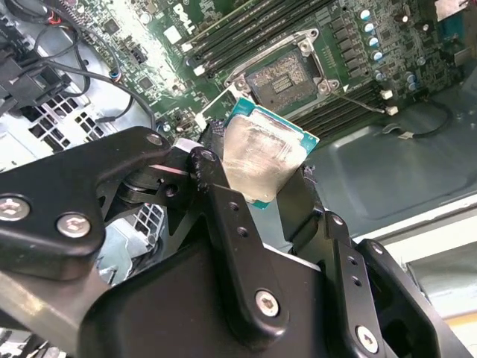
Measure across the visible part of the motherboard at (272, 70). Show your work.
True size ≈ 33.9 cm
Opposite edges: (121, 70), (457, 70)
Apparent size = 457 - 121 = 336 px
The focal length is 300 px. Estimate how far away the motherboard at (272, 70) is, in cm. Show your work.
Depth = focal length · true size / apparent size = 300 · 33.9 / 336 = 30.3 cm
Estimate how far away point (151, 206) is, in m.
0.372
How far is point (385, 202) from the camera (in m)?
0.246
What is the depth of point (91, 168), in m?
0.077
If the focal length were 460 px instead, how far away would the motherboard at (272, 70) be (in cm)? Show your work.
Depth = focal length · true size / apparent size = 460 · 33.9 / 336 = 46.4 cm
